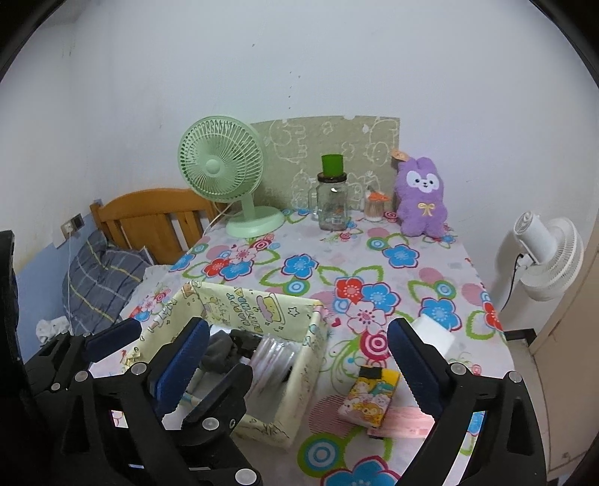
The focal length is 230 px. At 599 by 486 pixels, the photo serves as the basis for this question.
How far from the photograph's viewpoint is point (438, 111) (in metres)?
0.448

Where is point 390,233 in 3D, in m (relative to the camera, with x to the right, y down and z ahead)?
(0.232, -0.057, 0.543)

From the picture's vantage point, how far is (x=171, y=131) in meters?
0.643

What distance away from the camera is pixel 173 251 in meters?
0.939

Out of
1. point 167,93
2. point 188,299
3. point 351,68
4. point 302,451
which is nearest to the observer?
point 302,451

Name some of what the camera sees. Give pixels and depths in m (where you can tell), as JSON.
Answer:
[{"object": "white fan", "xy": [542, 258]}, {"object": "pale yellow cartoon-print box", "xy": [239, 303], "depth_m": 0.289}, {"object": "white block", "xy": [434, 332], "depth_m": 0.269}, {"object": "cartoon tissue pack", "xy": [370, 402], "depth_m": 0.206}, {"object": "purple plush bunny", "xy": [423, 198], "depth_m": 0.489}]

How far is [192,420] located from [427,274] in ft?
1.474

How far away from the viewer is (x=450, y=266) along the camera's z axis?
1.353 feet

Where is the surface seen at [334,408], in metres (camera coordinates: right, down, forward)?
(0.044, 0.182, 0.230)

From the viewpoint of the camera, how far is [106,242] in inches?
38.14

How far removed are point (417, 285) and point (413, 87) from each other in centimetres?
51.2

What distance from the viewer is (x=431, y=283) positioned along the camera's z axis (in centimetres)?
38.2

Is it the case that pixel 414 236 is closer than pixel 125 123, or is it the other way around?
pixel 414 236

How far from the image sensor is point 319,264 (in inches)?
18.54

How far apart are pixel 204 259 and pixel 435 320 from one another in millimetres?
511

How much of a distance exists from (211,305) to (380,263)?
1.087 feet

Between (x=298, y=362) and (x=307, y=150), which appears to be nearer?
(x=298, y=362)

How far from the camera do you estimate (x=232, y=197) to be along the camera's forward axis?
0.533 metres
